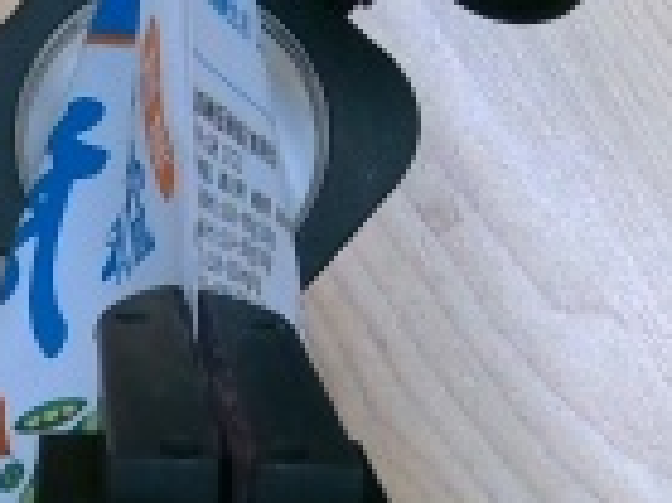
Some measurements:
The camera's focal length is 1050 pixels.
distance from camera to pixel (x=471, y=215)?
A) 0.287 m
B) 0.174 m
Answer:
A)
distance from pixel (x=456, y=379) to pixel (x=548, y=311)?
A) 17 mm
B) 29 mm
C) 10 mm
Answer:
B)
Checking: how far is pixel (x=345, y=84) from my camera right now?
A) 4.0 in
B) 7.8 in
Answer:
B)
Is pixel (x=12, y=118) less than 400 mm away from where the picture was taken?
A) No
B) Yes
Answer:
B)
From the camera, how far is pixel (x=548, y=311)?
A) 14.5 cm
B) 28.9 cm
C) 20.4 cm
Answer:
B)
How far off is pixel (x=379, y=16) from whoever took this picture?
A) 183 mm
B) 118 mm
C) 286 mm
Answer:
C)
